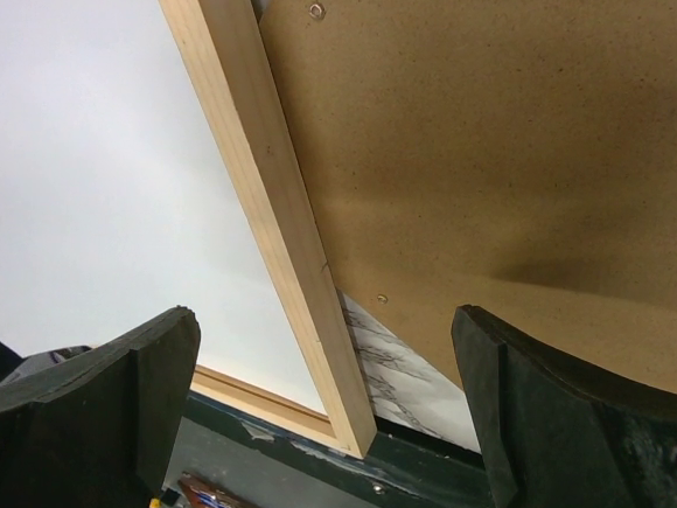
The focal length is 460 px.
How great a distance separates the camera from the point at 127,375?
100 millimetres

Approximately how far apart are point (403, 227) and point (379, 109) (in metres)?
0.044

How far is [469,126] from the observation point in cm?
12.9

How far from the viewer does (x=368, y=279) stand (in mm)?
193

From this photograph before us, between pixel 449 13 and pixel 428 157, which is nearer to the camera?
pixel 449 13

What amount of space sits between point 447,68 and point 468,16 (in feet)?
0.045

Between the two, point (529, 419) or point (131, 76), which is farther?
point (131, 76)

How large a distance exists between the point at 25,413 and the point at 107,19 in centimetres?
15.3

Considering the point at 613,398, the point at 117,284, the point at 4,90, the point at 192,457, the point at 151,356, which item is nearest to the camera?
the point at 613,398

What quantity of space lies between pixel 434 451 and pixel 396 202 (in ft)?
0.610

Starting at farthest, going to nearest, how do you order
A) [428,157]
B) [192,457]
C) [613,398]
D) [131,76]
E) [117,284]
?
[192,457], [117,284], [131,76], [428,157], [613,398]

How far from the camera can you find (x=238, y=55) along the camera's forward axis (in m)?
0.135

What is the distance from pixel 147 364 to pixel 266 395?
8.03 inches

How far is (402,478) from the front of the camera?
1.057 feet

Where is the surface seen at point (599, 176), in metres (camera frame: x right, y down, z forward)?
(0.070, -0.021, 0.121)

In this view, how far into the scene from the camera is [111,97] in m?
0.193

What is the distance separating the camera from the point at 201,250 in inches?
9.09

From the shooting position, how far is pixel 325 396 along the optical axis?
236 millimetres

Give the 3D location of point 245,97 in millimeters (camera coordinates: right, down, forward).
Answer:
(-28, -48, 140)

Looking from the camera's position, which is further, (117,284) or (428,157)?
(117,284)

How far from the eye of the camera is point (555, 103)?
11.5 centimetres

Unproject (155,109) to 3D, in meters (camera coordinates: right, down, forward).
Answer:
(-0.074, -0.058, 0.185)

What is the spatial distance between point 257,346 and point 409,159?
165 millimetres
